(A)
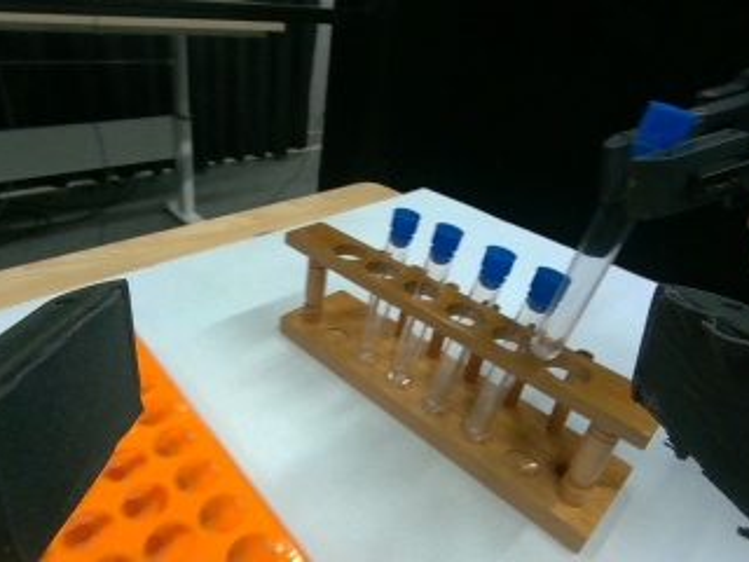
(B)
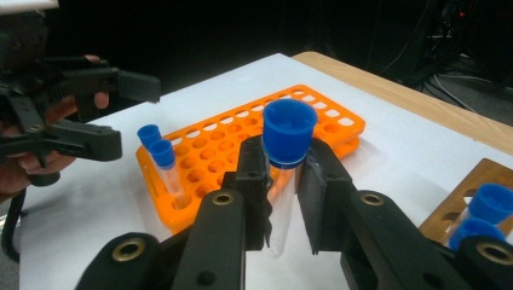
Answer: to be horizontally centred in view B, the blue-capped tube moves right.
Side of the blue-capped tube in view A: right.
